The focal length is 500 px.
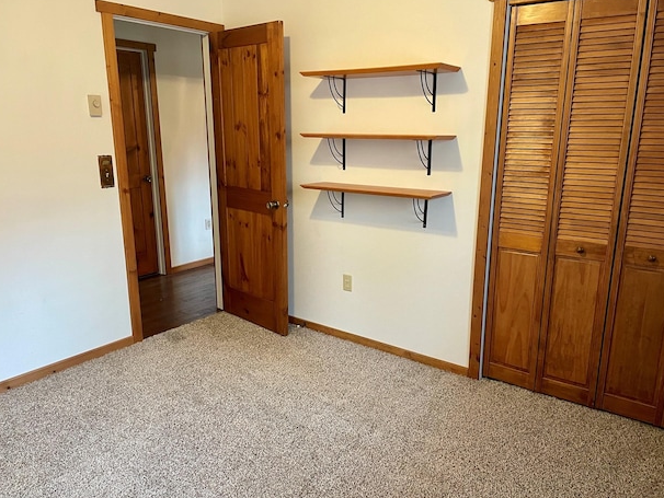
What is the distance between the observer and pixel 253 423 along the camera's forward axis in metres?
2.40

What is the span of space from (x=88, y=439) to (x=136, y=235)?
8.74 ft

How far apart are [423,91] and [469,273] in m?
1.02

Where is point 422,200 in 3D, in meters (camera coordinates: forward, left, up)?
(2.79, -0.51, 0.27)

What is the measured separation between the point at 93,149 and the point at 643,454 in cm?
319

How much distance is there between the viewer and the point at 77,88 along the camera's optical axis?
9.07 ft

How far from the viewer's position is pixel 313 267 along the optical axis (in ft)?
11.2

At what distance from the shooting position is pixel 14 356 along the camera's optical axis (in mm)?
2739

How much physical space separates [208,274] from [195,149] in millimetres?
1242

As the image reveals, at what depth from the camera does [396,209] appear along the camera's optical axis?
2914 millimetres

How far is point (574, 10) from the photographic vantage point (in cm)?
218

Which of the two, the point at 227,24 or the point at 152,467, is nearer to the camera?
the point at 152,467

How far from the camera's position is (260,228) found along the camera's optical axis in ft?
11.0

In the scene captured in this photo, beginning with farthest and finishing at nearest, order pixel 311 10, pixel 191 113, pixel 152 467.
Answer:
pixel 191 113 > pixel 311 10 > pixel 152 467

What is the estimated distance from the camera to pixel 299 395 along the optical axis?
2.65 m

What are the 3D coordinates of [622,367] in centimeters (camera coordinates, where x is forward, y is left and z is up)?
(238, -140, -57)

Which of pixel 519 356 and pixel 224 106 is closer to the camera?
pixel 519 356

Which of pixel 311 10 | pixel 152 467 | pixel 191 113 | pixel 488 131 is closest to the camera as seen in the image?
pixel 152 467

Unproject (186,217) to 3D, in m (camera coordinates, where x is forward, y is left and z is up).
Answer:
(4.97, 1.45, 0.32)

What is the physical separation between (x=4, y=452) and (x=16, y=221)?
1.15 m

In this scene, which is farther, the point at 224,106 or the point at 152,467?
the point at 224,106

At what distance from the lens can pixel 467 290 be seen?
274 cm

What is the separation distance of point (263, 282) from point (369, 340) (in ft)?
2.74
